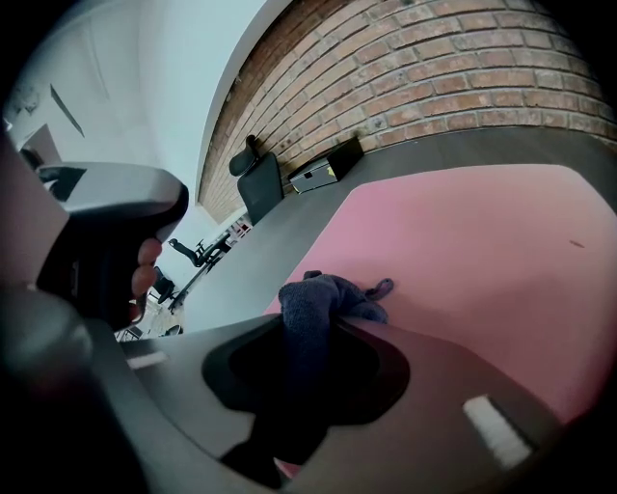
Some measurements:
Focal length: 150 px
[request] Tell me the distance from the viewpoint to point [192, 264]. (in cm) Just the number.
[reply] 341.8
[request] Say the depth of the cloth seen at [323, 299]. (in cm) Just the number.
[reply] 9.7
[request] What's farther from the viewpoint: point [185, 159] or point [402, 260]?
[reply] point [185, 159]
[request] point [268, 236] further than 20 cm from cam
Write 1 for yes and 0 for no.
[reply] 1
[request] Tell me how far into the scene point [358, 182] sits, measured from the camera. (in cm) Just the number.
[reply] 32.9
